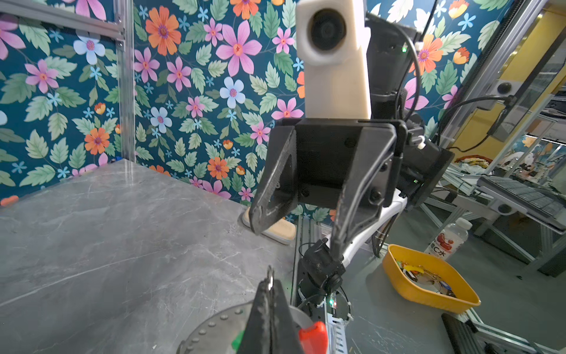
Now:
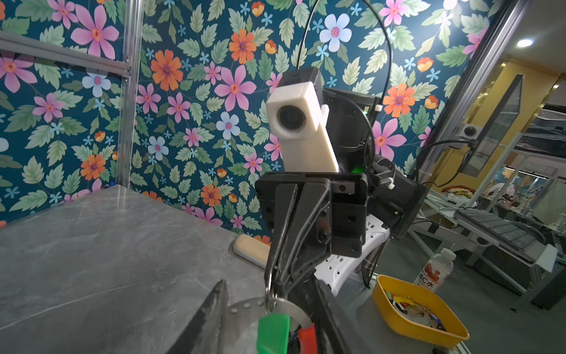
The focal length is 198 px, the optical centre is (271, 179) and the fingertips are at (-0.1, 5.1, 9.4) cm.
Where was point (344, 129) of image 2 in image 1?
[375, 71]
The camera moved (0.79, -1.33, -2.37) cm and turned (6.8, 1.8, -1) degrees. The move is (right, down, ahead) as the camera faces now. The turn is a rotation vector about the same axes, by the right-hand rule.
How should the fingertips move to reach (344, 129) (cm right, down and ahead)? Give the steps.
In image 1: (375, 71)
Lens distortion: small, but non-square pixels can throw off triangulation
Estimated depth ≈ 22.4 cm
Right of the camera ≈ 8.2 cm
Down from the camera ≈ -5.3 cm
Offset = (right, down, depth) − fingertips = (8.2, -5.3, 22.4) − (-0.1, 5.1, 9.4) = (8.3, -10.4, 13.0) cm
Between the fingers? no
